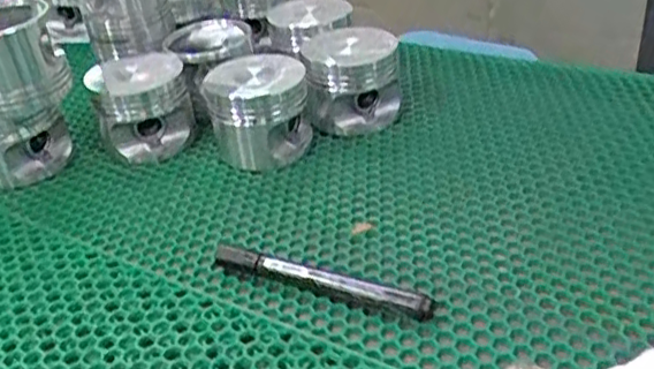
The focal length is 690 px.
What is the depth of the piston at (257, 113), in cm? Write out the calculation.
Endpoints: (260, 53), (259, 172)
Physical span ≈ 9.7 cm
Span in pixels = √((260 - 259)² + (172 - 53)²) = 119 px
Depth = focal length · physical span / span in pixels = 690 · 9.7 / 119 = 56.2 cm
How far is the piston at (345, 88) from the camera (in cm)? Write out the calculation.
Endpoints: (350, 27), (350, 136)
Physical span ≈ 9.5 cm
Span in pixels = 136 - 27 = 109 px
Depth = focal length · physical span / span in pixels = 690 · 9.5 / 109 = 60.1 cm
